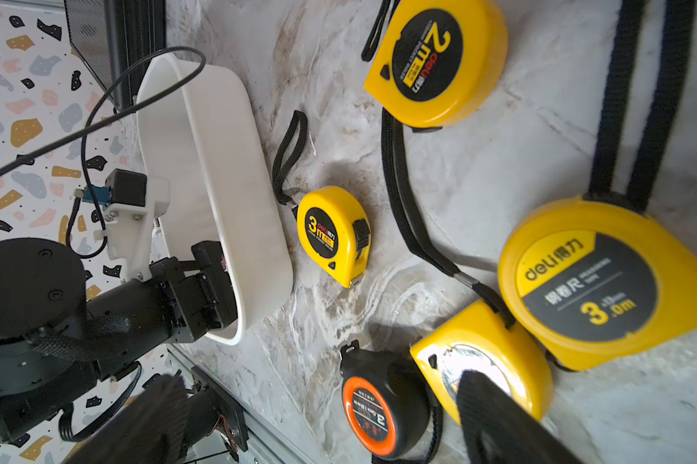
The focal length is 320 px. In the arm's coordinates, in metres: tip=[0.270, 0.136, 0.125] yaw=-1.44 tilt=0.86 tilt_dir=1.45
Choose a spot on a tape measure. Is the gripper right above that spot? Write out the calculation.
Tape measure: pixel (331, 221)
Going straight down, the gripper lands at: (480, 276)
Gap right in the image ~ -0.086 m
Gap up in the image ~ 0.009 m
Image right, in the arm's axes = (cos(yaw), sin(yaw)) = (cos(-1.44), sin(-1.44)) = (0.130, -0.991)
Image up, in the arm's axes = (-sin(yaw), cos(yaw)) = (0.991, 0.130)
Move = gap right * image right + gap up * image up = -0.086 * (0.130, -0.991) + 0.009 * (0.991, 0.130) = (-0.002, 0.086) m
Target = tip + move = (0.270, 0.136) + (-0.002, 0.086) = (0.268, 0.222) m
Length of the move = sqrt((-0.002)**2 + 0.086**2) = 0.086 m
Lined up (within 0.02 m)? 0.086 >= 0.02, so no
